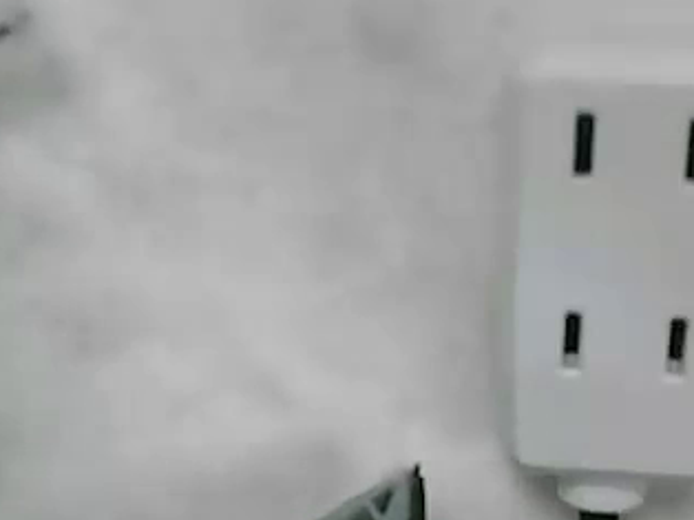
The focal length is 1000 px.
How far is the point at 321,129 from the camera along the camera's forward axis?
12.0 centimetres

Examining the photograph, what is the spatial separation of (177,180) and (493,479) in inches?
2.19

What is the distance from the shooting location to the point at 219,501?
0.14 metres

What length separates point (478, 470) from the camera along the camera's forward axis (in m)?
0.13

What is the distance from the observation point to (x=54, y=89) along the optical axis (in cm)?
12.3

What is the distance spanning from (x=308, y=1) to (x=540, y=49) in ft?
0.09

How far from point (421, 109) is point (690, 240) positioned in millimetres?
35

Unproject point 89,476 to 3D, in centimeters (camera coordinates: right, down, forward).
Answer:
(-3.4, 2.9, 13.9)

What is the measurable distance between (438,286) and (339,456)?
2.8 centimetres

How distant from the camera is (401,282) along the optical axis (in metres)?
0.12

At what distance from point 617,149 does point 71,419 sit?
0.08 metres

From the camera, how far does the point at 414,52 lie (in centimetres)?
11.6

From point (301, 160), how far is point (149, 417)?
0.04 m

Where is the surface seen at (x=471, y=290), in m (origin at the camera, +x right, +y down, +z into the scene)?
(0.015, 0.004, 0.124)

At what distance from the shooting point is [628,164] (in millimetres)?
113

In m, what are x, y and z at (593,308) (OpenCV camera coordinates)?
(0.030, 0.006, 0.119)

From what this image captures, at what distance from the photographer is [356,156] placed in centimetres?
12.0

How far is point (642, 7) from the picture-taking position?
111mm
